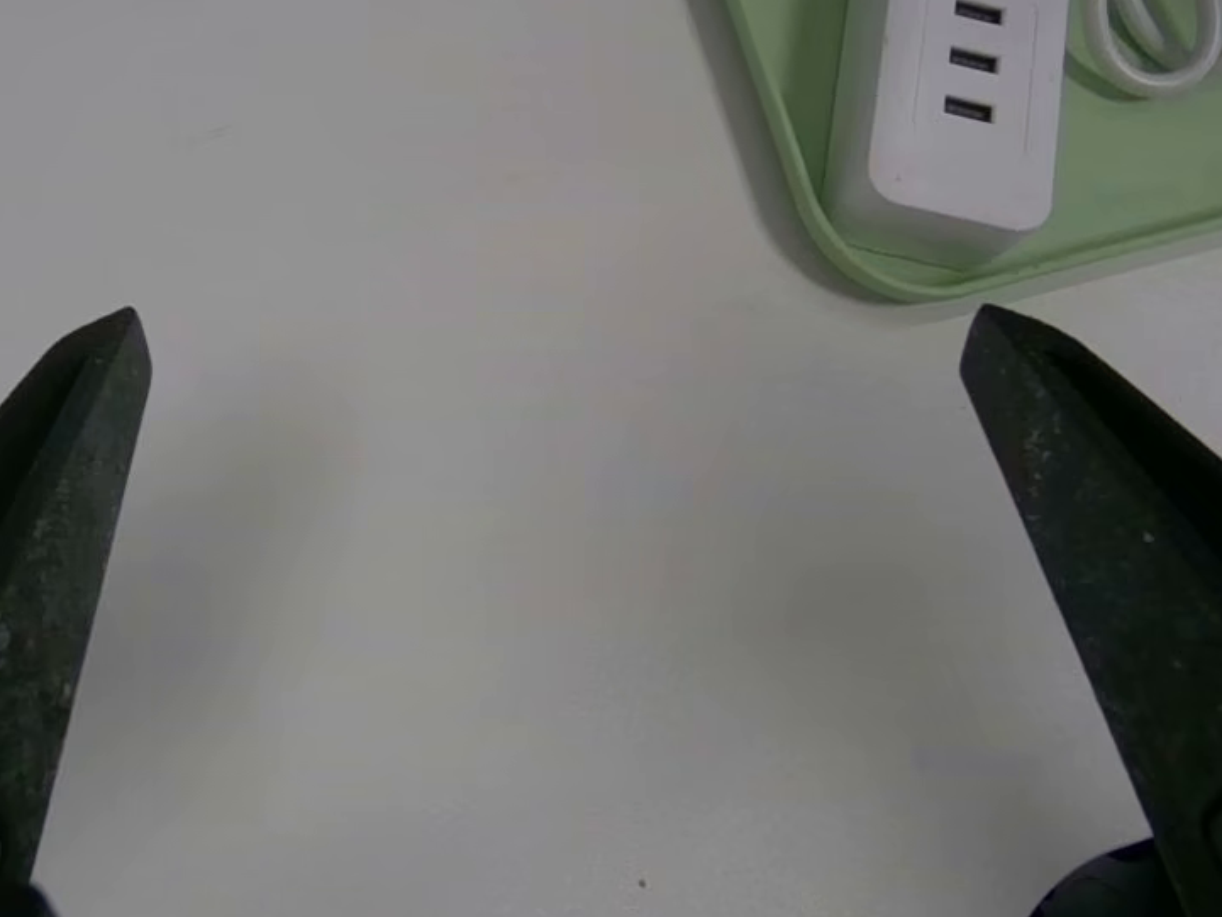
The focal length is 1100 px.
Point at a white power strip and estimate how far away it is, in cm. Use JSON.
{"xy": [939, 182], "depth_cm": 27.1}
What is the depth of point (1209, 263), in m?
0.306
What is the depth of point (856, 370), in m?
0.294
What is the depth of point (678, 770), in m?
0.269
